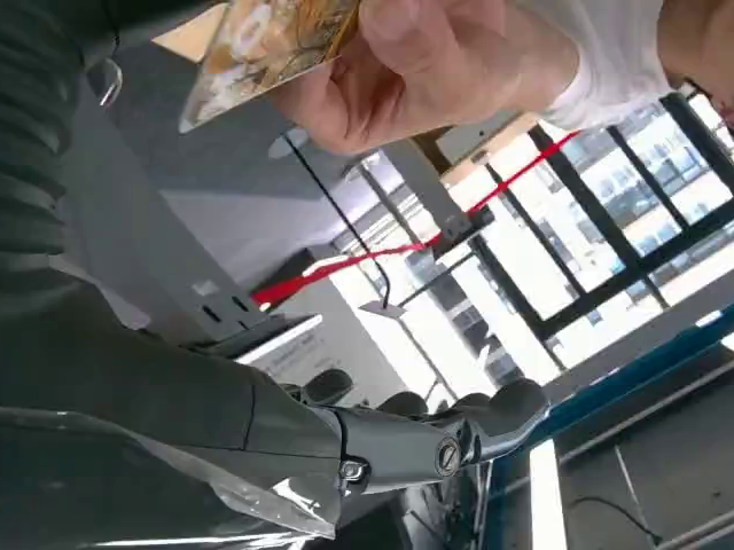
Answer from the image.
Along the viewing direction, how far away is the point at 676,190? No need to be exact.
4.0 metres.
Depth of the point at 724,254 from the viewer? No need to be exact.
4.0 metres.
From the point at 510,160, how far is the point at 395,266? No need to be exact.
1.5 metres.
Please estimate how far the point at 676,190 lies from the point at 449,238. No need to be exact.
2.3 metres.
